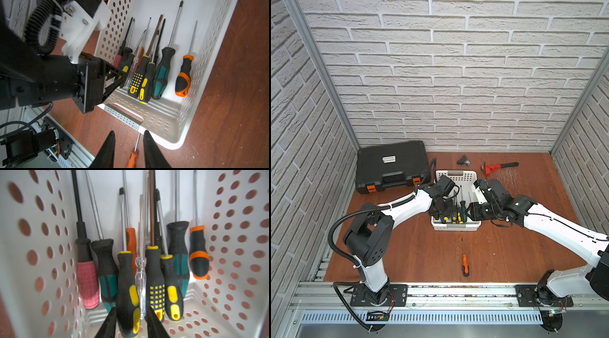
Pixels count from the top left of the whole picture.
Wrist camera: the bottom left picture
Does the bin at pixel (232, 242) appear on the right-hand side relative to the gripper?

yes

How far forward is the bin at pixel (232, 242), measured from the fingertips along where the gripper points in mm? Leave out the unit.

49

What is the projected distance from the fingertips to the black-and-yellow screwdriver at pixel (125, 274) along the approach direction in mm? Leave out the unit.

22

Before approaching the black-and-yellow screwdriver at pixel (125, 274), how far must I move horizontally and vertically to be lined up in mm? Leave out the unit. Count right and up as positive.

[-6, 25]

